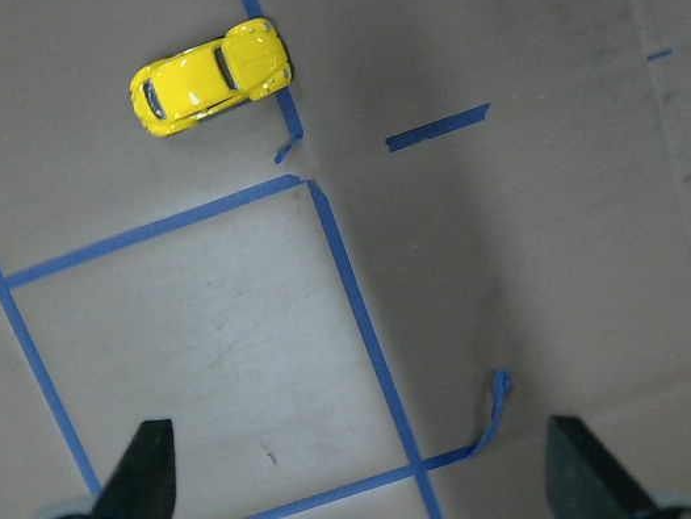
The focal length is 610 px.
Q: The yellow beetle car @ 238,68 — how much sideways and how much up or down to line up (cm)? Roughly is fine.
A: left by 6 cm and up by 12 cm
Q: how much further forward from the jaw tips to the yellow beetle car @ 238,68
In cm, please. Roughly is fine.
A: about 24 cm
